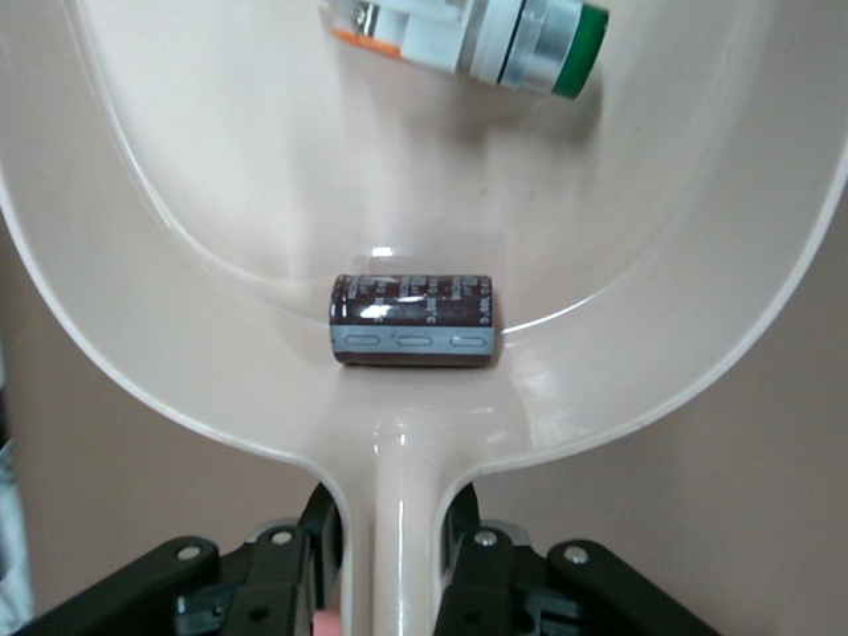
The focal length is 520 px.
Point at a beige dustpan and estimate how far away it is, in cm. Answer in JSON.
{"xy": [239, 199], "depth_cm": 18.7}
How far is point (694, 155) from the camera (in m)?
0.172
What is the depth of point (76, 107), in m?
0.156
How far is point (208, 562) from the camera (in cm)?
10.8
